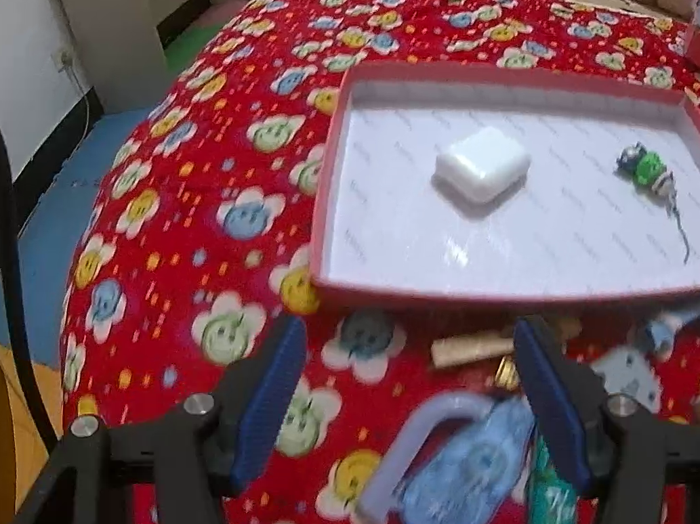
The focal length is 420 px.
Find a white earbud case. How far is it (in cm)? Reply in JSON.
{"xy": [483, 164], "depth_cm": 23.6}
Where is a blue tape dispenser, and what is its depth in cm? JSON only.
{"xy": [459, 471], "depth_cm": 15.3}
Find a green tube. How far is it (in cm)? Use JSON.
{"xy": [551, 518], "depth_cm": 13.8}
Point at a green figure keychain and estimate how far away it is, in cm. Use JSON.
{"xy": [647, 168], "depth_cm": 24.5}
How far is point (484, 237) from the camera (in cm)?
23.1
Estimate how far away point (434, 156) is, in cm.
26.6
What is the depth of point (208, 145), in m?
0.270
